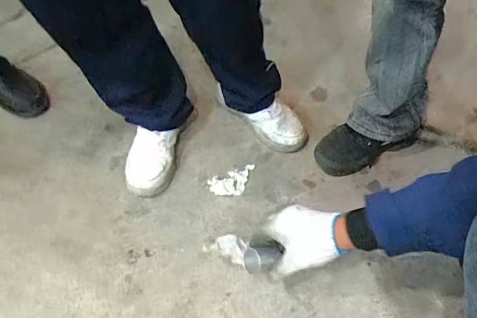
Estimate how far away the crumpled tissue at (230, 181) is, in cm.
85.1
